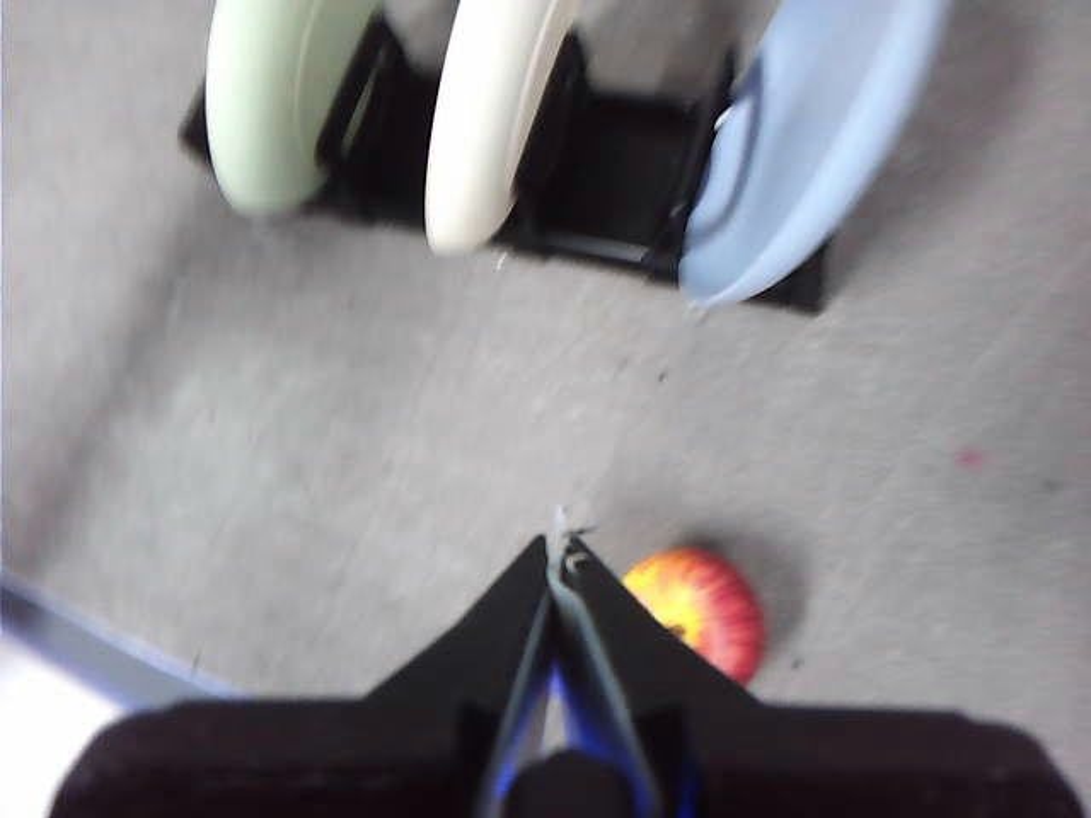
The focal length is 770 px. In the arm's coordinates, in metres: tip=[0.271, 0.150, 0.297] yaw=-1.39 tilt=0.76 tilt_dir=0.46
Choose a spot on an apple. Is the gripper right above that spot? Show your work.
Apple: at (698, 610)
Going straight down, the gripper lands at: (698, 645)
Offset right in the picture ≈ 0.006 m
Offset up in the picture ≈ 0.010 m
Picture right, in the arm's axes = (cos(yaw), sin(yaw)) = (cos(-1.39), sin(-1.39)) = (0.180, -0.984)
Picture up, in the arm's axes = (-sin(yaw), cos(yaw)) = (0.984, 0.180)
Move = offset right × picture right + offset up × picture up = 0.006 × (0.180, -0.984) + 0.010 × (0.984, 0.180) = (0.011, -0.004) m
New position = tip + move = (0.271, 0.150) + (0.011, -0.004) = (0.282, 0.146) m
Length of the move = √(0.011² + (-0.004)²) = 0.012 m
Lined up (within 0.02 m)? 0.012 < 0.02, so yes
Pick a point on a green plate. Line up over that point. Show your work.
Green plate: at (275, 94)
Going straight down, the gripper lands at: (698, 645)
Offset right in the picture ≈ -0.187 m
Offset up in the picture ≈ 0.263 m
Picture right, in the arm's axes = (cos(yaw), sin(yaw)) = (cos(-1.39), sin(-1.39)) = (0.180, -0.984)
Picture up, in the arm's axes = (-sin(yaw), cos(yaw)) = (0.984, 0.180)
Move = offset right × picture right + offset up × picture up = -0.187 × (0.180, -0.984) + 0.263 × (0.984, 0.180) = (0.225, 0.231) m
New position = tip + move = (0.271, 0.150) + (0.225, 0.231) = (0.496, 0.381) m
Length of the move = √(0.225² + 0.231²) = 0.322 m
Lined up to begin with (within 0.02 m)? 0.322 ≥ 0.02, so no
